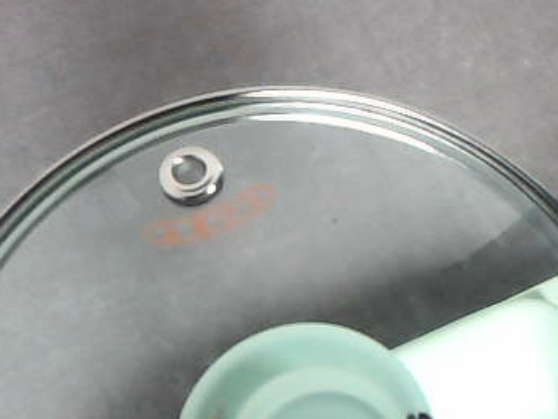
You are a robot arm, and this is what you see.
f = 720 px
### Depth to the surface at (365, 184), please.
42.1 centimetres

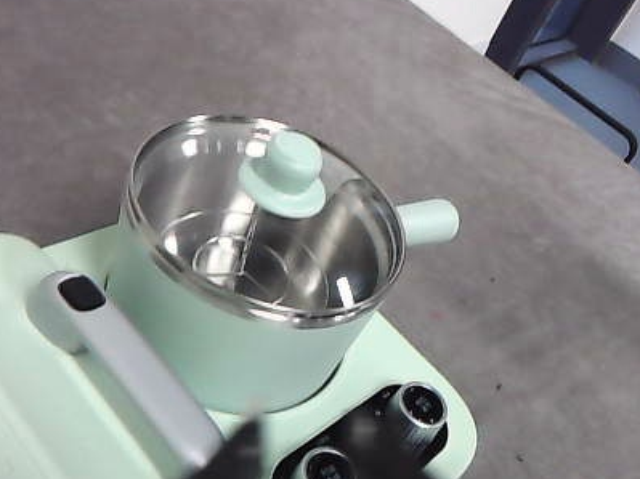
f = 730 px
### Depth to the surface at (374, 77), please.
87.8 centimetres

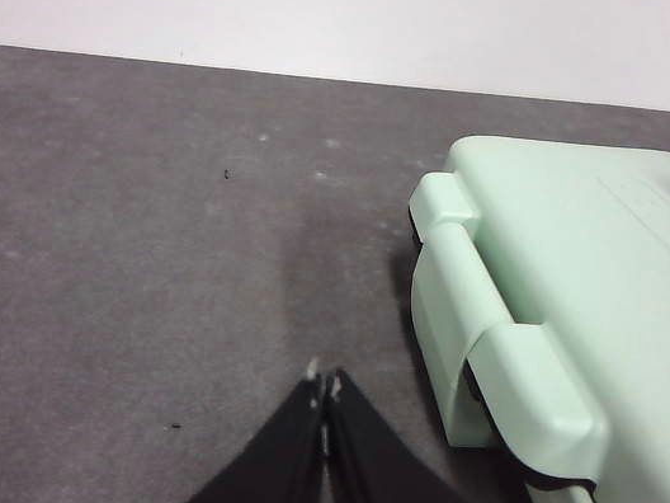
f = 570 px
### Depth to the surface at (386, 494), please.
7.6 centimetres

